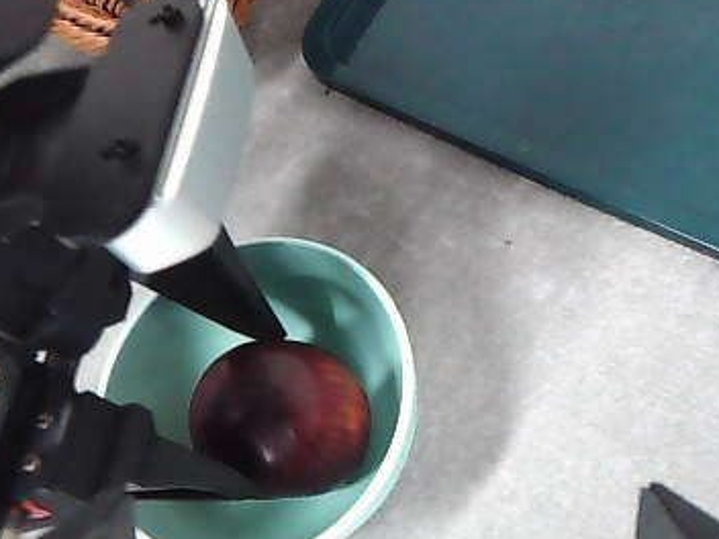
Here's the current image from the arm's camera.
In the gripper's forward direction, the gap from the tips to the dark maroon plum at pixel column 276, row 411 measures 16.9 centimeters.
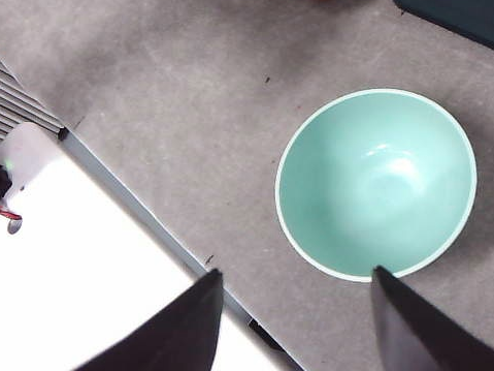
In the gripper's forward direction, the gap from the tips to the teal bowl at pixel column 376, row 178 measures 20.1 centimeters.
